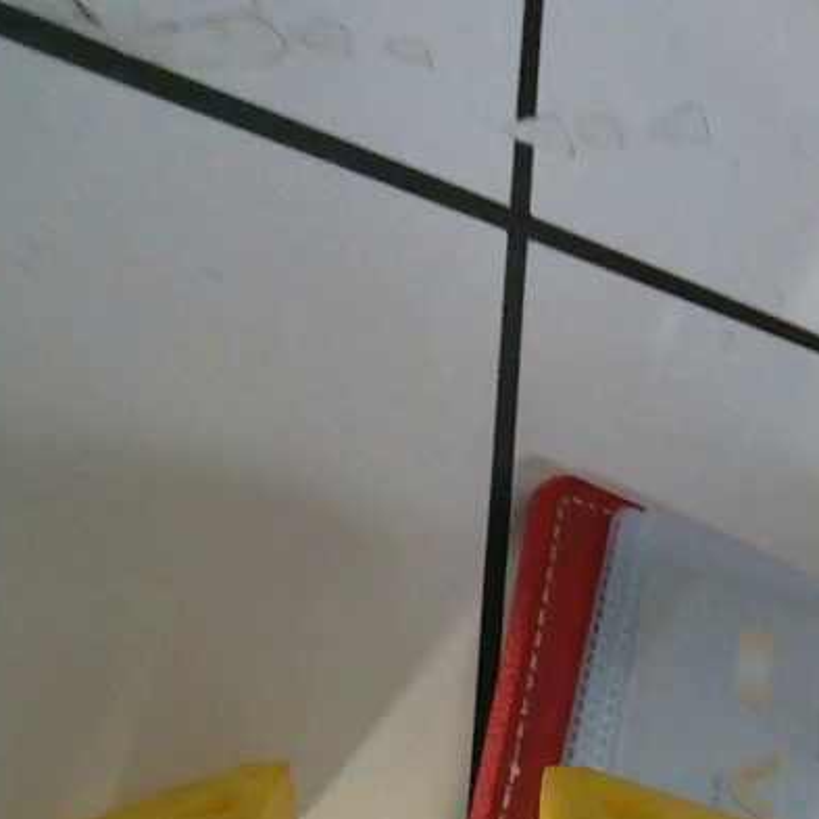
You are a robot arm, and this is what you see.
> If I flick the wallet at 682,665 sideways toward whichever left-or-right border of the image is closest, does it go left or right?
Right
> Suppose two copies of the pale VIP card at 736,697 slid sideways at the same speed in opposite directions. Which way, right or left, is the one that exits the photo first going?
Right
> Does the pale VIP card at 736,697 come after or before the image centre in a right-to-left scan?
Before
